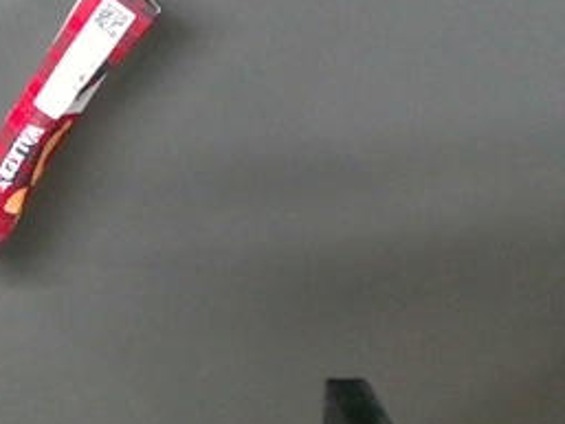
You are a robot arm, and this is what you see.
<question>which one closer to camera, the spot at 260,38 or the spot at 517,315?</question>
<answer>spot at 260,38</answer>
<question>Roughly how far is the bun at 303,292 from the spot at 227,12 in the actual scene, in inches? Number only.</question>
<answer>Not visible.</answer>
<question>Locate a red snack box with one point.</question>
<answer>34,137</answer>
